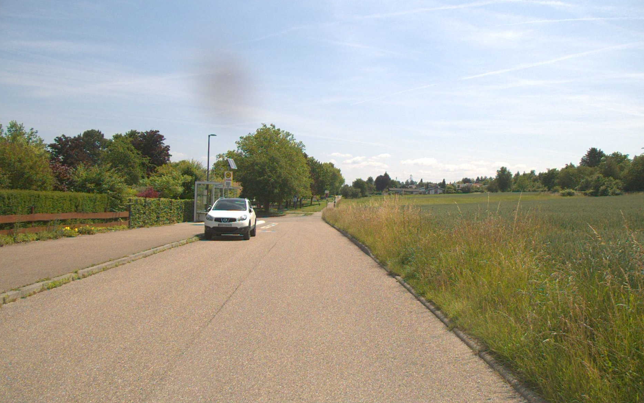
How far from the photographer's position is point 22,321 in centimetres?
681

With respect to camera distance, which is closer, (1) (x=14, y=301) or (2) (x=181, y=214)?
(1) (x=14, y=301)

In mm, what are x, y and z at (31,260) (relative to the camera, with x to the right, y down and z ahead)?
(-6149, 1186, 11741)

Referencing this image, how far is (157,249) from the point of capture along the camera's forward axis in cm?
1557

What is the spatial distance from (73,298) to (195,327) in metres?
2.84

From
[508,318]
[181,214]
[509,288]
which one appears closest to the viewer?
[508,318]

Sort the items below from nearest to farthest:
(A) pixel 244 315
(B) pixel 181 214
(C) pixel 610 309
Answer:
(C) pixel 610 309
(A) pixel 244 315
(B) pixel 181 214

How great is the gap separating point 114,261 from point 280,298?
5.39 meters

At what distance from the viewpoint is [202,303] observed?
8192 millimetres

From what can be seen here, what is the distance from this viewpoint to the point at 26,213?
15.7 metres

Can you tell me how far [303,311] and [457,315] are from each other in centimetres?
211

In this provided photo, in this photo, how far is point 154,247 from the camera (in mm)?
15755

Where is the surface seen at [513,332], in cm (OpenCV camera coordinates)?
(185, 121, 533)

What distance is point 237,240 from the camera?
21452 millimetres

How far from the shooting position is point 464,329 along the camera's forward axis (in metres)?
6.41

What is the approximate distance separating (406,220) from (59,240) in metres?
10.2

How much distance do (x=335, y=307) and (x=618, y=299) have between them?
4445 mm

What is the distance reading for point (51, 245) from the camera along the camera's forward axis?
599 inches

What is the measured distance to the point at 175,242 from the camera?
1823cm

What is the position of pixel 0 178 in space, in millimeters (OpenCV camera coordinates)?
(-9680, -651, 16732)

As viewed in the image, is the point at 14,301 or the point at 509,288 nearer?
the point at 509,288

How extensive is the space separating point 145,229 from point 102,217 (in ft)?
10.1

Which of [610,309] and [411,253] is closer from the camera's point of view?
[610,309]
